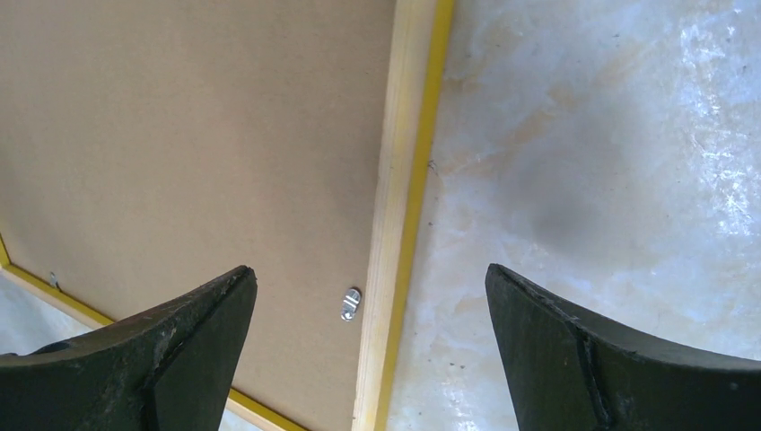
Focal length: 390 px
Question for the scene: gripper goes 40 mm ahead in its facing direction — is the clips still beyond it? No
Does the clips lie left or right of the jaws? Tell me briefly. With the gripper as reference, the clips sits to the left.
